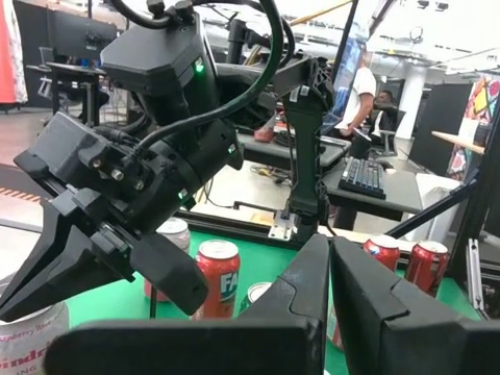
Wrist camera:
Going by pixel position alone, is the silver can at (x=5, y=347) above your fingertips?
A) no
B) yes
A
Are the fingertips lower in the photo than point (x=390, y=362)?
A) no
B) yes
A
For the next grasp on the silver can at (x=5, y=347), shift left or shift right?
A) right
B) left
B
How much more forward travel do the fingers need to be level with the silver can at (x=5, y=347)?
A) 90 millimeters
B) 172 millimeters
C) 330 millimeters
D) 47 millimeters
A
